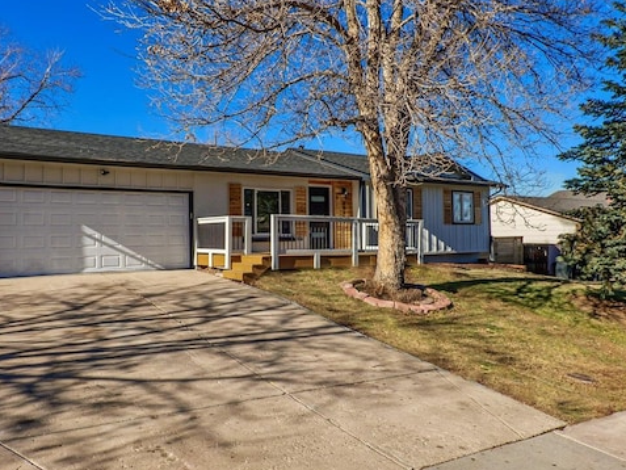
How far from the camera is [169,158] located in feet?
42.1

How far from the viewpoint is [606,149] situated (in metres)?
10.5

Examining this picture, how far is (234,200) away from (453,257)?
868 cm

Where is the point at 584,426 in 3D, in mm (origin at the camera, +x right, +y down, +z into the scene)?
(2456, 1727, 4782)

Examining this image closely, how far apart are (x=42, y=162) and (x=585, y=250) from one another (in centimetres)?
1148

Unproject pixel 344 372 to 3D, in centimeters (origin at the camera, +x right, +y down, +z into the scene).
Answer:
(35, 154, 580)

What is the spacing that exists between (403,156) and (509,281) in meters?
6.11

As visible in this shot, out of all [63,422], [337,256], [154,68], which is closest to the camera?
[63,422]

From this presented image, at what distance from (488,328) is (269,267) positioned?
5126 millimetres

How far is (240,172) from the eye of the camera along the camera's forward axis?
44.5 ft

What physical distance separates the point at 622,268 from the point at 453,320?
3.82m

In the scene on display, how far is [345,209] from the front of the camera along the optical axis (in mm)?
16117

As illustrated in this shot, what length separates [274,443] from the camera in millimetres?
3966

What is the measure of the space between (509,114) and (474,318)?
339cm

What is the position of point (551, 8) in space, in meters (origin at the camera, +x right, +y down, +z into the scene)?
(4.24, -4.03, 9.18)

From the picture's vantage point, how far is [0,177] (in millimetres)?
10406

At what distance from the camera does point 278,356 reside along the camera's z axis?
6.14 m

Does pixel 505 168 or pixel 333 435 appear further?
pixel 505 168

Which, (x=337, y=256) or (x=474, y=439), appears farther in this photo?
(x=337, y=256)

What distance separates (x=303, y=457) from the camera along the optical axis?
3.78 m

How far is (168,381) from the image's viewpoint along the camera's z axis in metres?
5.04

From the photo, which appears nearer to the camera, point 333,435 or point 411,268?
point 333,435

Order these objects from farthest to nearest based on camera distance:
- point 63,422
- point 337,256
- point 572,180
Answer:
point 337,256
point 572,180
point 63,422
